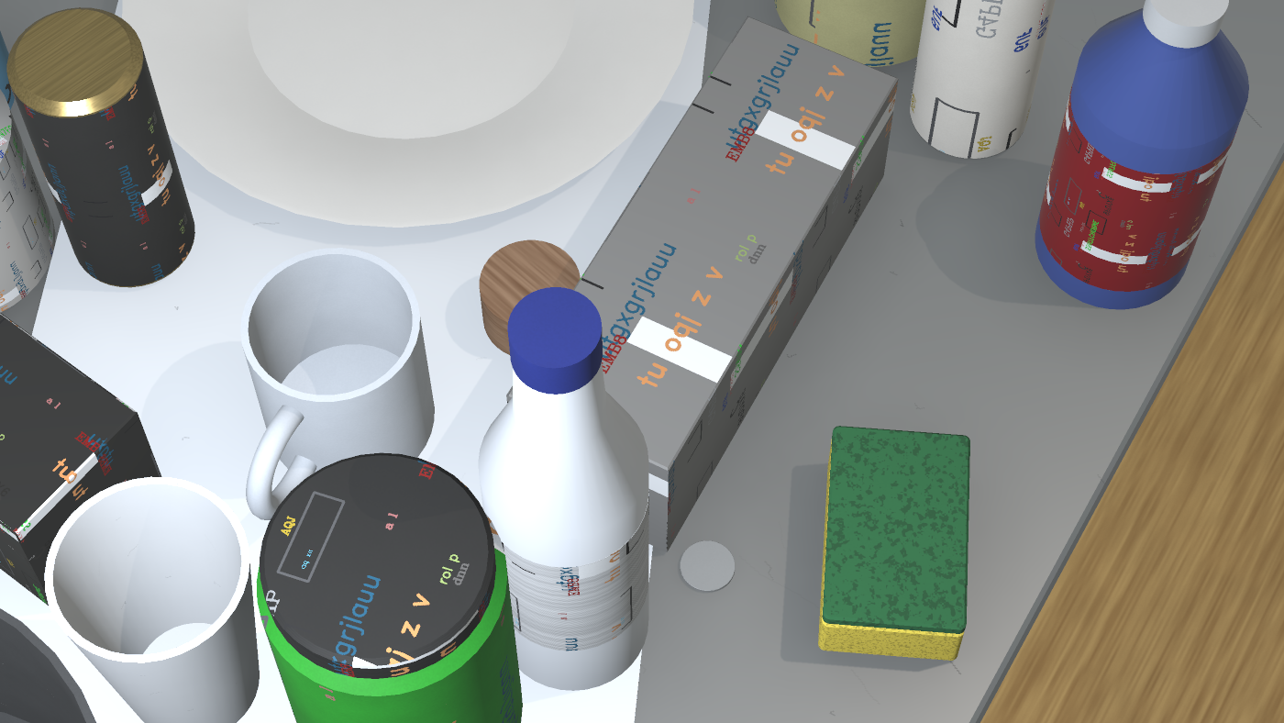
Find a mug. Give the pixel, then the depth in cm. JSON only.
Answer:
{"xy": [328, 350], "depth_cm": 102.7}

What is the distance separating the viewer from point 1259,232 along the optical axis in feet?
6.247

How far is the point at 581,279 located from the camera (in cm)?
96.2

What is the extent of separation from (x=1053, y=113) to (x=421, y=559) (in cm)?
41.7

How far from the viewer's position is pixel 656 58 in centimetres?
109.0

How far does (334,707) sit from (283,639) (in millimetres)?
32

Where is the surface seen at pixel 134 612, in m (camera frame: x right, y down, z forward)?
(-0.197, 0.097, 0.939)

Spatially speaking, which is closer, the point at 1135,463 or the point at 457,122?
the point at 457,122

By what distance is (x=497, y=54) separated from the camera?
110.5 cm

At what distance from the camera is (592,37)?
110.5 cm

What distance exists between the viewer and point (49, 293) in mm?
1046

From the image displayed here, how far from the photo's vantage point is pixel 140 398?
40.17 inches

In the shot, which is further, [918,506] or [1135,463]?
[1135,463]

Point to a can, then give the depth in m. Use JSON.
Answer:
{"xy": [103, 145], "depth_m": 0.953}

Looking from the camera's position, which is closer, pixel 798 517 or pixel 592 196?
pixel 798 517

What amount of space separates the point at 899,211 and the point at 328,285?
0.844 feet

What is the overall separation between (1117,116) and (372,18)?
0.361 meters

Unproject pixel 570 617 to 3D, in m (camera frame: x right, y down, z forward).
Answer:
(-0.027, 0.095, 0.893)

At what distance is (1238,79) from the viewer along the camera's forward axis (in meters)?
0.943
